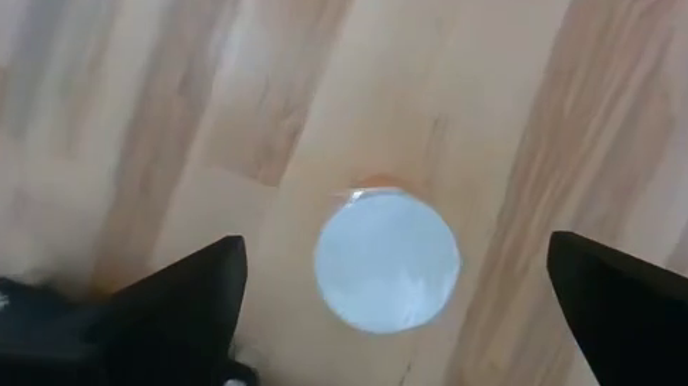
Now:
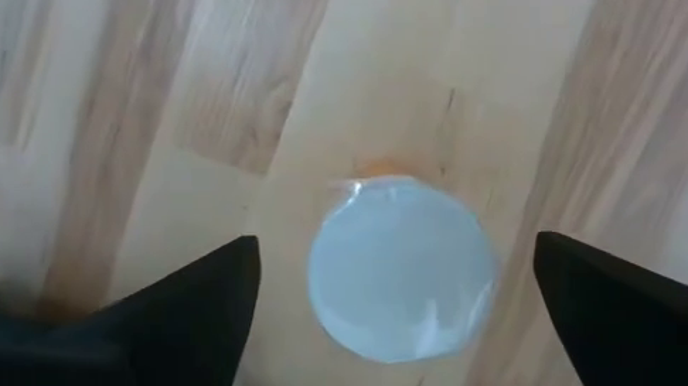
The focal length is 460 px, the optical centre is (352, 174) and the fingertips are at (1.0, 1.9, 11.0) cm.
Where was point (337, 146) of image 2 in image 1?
[339, 163]
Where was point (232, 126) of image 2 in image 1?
[253, 146]
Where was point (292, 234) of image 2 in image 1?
[297, 237]
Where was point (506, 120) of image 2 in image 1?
[480, 144]
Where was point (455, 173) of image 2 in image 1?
[436, 186]
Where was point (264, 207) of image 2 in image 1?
[275, 214]
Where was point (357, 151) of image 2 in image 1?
[356, 167]
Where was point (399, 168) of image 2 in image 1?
[391, 182]
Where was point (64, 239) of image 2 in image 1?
[109, 236]
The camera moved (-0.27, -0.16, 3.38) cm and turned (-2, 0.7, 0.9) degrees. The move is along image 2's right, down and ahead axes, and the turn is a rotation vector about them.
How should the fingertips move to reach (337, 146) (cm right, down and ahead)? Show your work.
Same point in image 1: (339, 163)
Lens distortion: small
With the camera's turn undone = (339, 163) rotated by (2, -0.7, -0.9) degrees = (333, 147)
Disparity in x = 333 − 337 = -4 px, too small to triangulate
Depth ≈ 17.1 cm
Right of the camera = (x − centre x) × depth / focal length = (337 − 352) × 17.1 / 460 = -0.6 cm
Down from the camera = (y − centre y) × depth / focal length = (146 − 174) × 17.1 / 460 = -1.0 cm
From the fingertips = (right, down, depth) − fingertips = (-0.6, -1.0, 17.1) − (1.0, 1.9, 11.0) = (-1.6, -2.9, 6.1) cm
Between the fingers? no
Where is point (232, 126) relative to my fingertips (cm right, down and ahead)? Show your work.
Same point in image 1: (253, 146)
Lens distortion: small
With the camera's turn undone = (253, 146) rotated by (2, -0.7, -0.9) degrees = (246, 131)
Disparity in x = 246 − 232 = 14 px
Pixels from centre = 246 − 352 = -106 px
Depth = (focal length × move right − pixels from centre × move ahead) / disparity = (460 × (-0.27) − (-106) × 3.38) / 14 = (-124.2 − (-358.28)) / 14 = 234.08 / 14 = 16.7 cm
Right of the camera = (x − centre x) × depth / focal length = (232 − 352) × 16.7 / 460 = -4.4 cm
Down from the camera = (y − centre y) × depth / focal length = (126 − 174) × 16.7 / 460 = -1.7 cm
From the fingertips = (right, down, depth) − fingertips = (-4.4, -1.7, 16.7) − (1.0, 1.9, 11.0) = (-5.4, -3.6, 5.7) cm
Between the fingers? no
